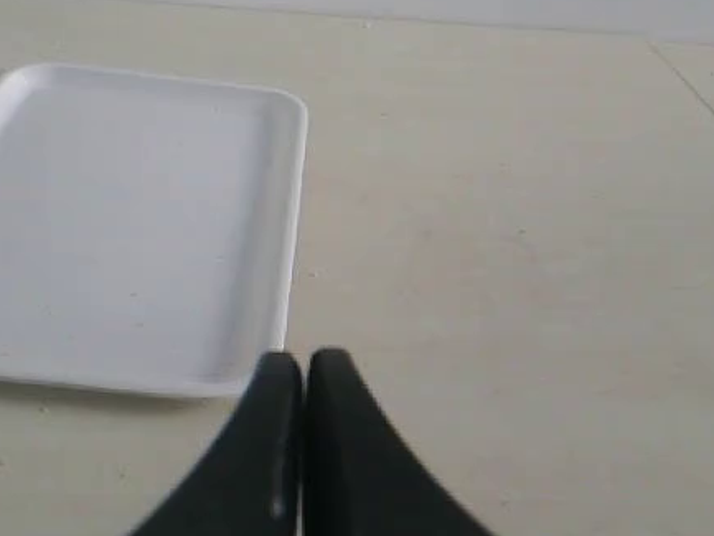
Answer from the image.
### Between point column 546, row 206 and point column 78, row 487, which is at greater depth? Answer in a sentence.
Comparing how far point column 546, row 206 and point column 78, row 487 are from the camera, the farther is point column 546, row 206.

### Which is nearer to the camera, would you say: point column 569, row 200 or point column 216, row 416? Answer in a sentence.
Between point column 569, row 200 and point column 216, row 416, the one more in the foreground is point column 216, row 416.

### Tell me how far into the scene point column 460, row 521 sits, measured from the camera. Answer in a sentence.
The camera sees point column 460, row 521 at a depth of 3.1in.

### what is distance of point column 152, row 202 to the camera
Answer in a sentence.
The distance between the lens and point column 152, row 202 is 17.1in.

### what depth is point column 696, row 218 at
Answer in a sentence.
The distance from the camera to point column 696, row 218 comes out to 19.6in.

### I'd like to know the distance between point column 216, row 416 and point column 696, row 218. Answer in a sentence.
The 3D distance between point column 216, row 416 and point column 696, row 218 comes to 12.5in.

